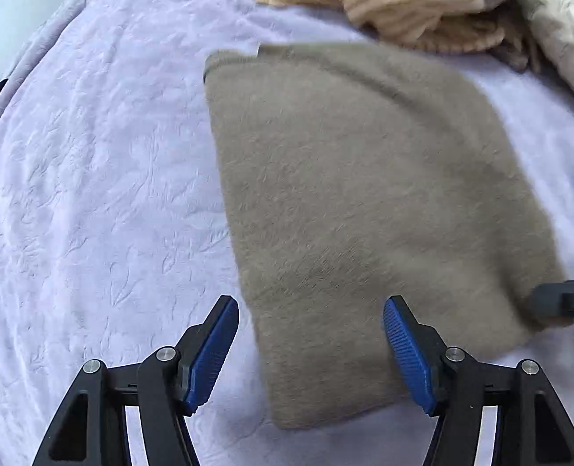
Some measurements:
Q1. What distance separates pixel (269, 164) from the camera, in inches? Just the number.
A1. 6.3

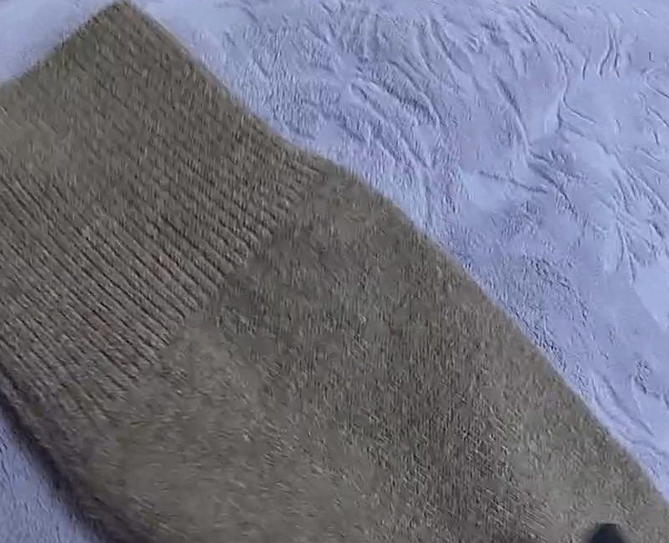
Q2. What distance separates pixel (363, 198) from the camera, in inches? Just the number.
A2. 4.2

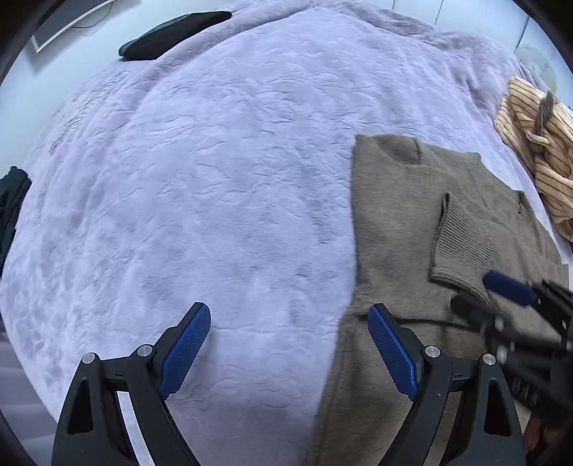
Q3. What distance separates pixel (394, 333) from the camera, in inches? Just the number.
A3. 3.2

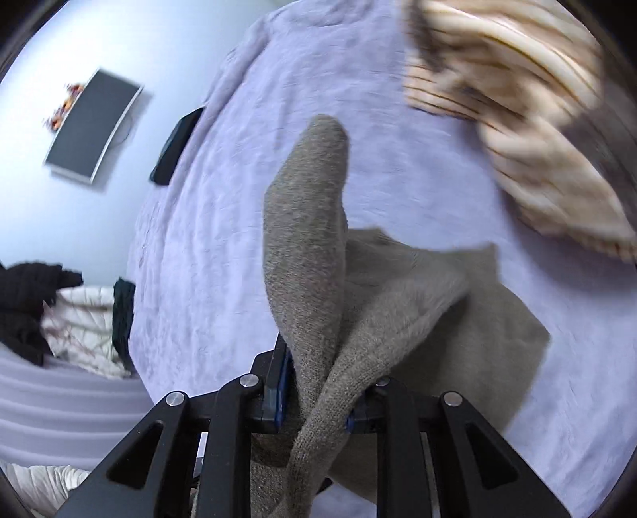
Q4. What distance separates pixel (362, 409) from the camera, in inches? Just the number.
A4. 2.9

